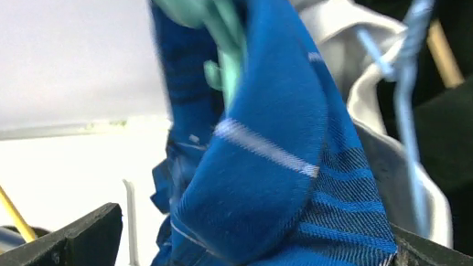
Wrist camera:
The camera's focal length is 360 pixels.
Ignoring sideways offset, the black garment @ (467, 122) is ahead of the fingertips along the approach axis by 2.1 inches.
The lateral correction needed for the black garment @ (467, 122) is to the right.
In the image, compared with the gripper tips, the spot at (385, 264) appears lower.
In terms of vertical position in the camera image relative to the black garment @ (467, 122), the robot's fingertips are further down.
